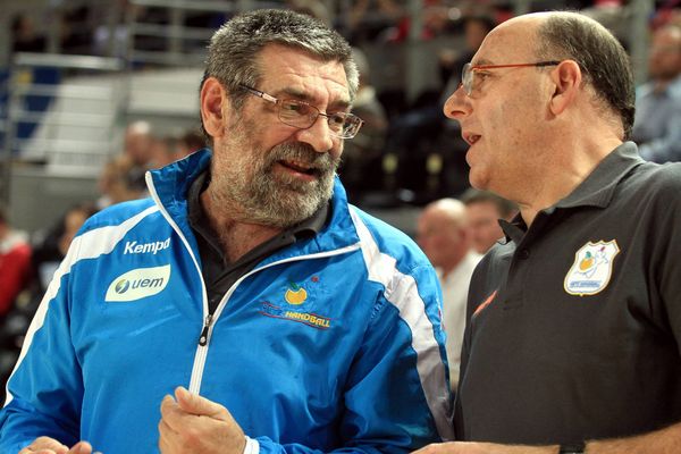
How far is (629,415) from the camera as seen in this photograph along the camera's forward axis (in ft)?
7.07

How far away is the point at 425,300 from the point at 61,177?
7991 millimetres

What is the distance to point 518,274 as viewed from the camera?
2396 mm

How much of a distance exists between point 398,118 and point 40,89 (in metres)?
4.10

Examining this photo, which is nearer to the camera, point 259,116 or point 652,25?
point 259,116

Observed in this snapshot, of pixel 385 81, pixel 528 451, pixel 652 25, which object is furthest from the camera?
pixel 385 81

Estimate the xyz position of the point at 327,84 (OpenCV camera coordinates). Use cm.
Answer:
(-3, -37, 285)

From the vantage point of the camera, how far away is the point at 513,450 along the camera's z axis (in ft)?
7.14

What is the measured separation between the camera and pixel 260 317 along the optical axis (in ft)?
8.64

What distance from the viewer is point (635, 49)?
7.22m

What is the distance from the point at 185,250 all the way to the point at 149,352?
31 centimetres

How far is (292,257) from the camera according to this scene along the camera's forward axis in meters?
2.72

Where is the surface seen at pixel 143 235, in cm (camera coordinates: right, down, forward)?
(-52, 2, 290)

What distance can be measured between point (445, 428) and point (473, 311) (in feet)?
0.95

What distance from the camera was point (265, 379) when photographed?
2.56 meters

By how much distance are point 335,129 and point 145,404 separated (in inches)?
33.7

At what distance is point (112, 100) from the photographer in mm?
10625

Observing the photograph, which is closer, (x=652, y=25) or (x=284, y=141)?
(x=284, y=141)

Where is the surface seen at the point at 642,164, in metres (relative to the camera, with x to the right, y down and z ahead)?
(0.65, -0.14, 2.37)

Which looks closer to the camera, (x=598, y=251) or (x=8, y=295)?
(x=598, y=251)

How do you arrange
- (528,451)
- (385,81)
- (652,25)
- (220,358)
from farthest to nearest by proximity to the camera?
1. (385,81)
2. (652,25)
3. (220,358)
4. (528,451)

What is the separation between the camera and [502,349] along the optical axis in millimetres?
2348

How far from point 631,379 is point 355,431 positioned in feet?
2.40
